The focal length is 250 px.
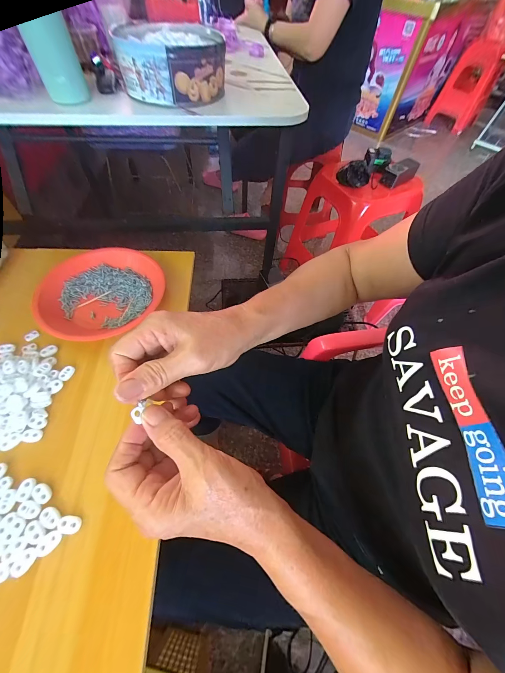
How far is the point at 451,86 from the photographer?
1.78 m

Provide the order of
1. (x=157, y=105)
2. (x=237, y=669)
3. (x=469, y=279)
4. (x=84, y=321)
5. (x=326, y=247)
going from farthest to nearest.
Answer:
(x=326, y=247) → (x=237, y=669) → (x=157, y=105) → (x=84, y=321) → (x=469, y=279)

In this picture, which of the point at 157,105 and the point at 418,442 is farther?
the point at 157,105

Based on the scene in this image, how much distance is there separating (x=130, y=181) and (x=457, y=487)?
6.108 ft

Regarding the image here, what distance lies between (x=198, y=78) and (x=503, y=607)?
707 mm

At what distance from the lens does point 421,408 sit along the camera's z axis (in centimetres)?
19.8

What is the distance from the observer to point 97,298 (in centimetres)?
43.3

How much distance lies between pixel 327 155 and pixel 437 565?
129.4cm

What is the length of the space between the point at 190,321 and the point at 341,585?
0.23 m

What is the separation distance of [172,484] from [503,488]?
0.20 meters

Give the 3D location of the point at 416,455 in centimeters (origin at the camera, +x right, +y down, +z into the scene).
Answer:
(12.2, 8.9, 19.0)

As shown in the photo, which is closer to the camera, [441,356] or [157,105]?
[441,356]

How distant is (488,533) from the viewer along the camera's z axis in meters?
0.14

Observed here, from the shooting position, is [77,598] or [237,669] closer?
[77,598]

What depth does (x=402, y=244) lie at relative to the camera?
10.96 inches

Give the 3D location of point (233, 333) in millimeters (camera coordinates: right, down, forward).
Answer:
(-16, -3, 223)

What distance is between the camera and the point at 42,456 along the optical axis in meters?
0.30

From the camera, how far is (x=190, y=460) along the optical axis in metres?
0.17

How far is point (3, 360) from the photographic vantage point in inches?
14.24

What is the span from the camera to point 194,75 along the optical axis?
441 mm

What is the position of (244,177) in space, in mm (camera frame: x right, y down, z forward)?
(-34, -707, 1135)

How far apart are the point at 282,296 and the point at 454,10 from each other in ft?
8.37

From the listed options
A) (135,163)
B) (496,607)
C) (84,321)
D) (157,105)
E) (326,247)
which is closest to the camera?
(496,607)
